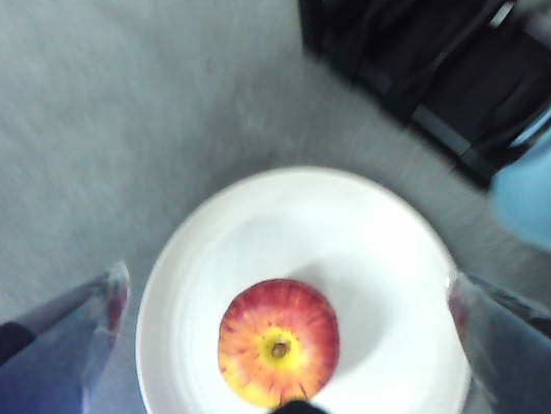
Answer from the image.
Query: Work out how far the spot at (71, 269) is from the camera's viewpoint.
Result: The camera sees the spot at (71, 269) at a depth of 0.336 m.
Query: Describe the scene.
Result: A red and yellow apple sits in a round white dish on a grey surface. Gripper fingers show at the left and right edges. A blurry black object and part of something light blue are at the upper right.
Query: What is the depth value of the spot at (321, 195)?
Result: From the viewpoint of this photo, the spot at (321, 195) is 0.304 m away.
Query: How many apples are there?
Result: There is one apple.
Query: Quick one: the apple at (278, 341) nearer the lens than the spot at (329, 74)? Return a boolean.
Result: true
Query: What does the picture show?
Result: It shows a red and yellow apple in a round white dish on a grey surface, seen from above between gripper fingers.
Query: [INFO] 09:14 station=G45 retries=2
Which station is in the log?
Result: The station is G45.
